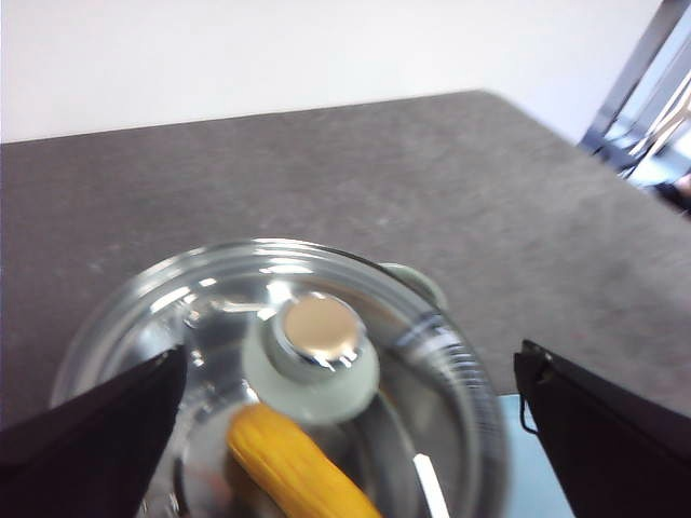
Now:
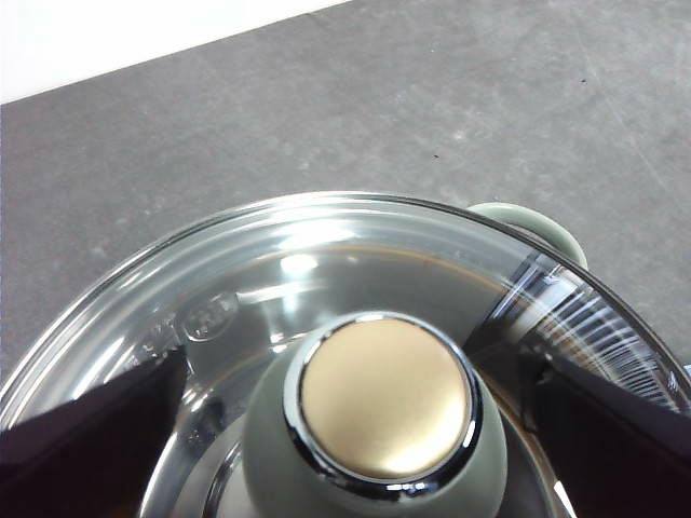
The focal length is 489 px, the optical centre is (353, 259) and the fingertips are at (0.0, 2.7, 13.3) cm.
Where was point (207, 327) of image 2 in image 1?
[200, 319]
